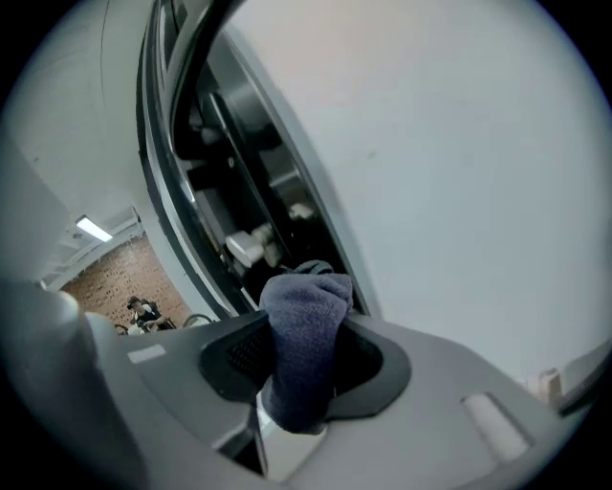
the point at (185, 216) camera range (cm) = 13.2
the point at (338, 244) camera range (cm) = 9.8
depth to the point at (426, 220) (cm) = 6.8
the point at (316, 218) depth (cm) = 9.6
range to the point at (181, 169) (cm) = 11.2
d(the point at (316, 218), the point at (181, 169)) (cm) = 14.7
